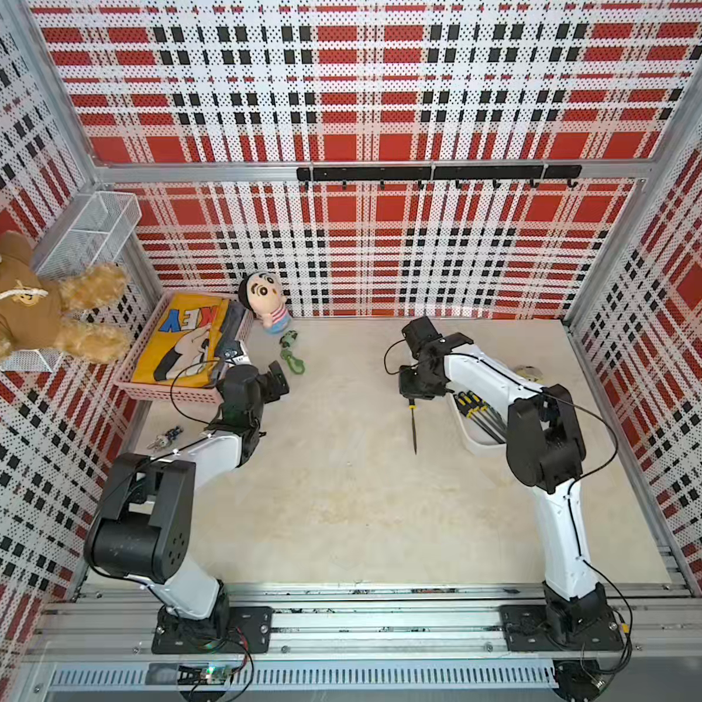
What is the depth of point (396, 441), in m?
0.997
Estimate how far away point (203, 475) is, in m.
0.573
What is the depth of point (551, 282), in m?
1.189
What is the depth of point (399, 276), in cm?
119.4
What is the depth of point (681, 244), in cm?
87.3
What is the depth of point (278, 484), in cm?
93.3
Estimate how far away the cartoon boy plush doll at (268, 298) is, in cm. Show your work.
Edge pixels: (245, 275), (292, 321)
Real size ~ 17.6 cm
Size in pixels = sqrt((292 - 245)**2 + (321 - 275)**2) = 66 px
Focal length ~ 430 px
Distance = focal length * real size / size in pixels = 430 * 17.6 / 66 = 114.7 cm
